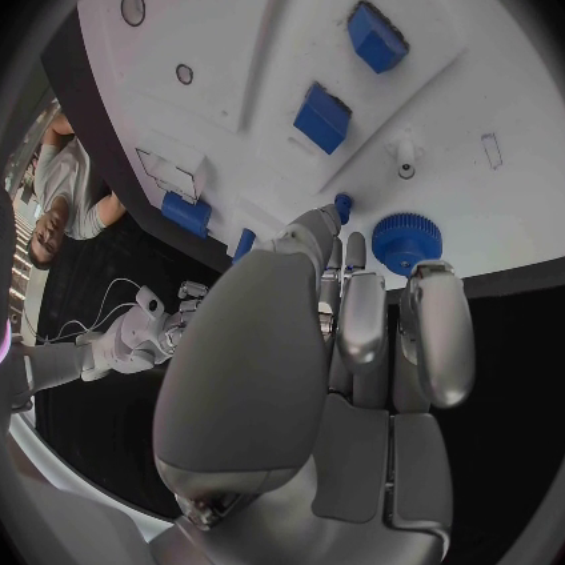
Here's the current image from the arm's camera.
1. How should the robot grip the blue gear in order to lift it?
Grasp it gently by opposite sides.
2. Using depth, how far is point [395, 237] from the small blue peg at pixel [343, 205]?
About 0.046 m.
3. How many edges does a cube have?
A cube has twelve edges.
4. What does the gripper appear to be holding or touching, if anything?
The gripper appears to be touching a small blue piece at the tip of its thumb.
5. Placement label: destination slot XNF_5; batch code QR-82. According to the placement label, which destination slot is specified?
XNF_5
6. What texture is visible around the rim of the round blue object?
The rim is lined with evenly spaced ridges or teeth.
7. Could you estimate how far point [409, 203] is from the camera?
About 0.101 m.
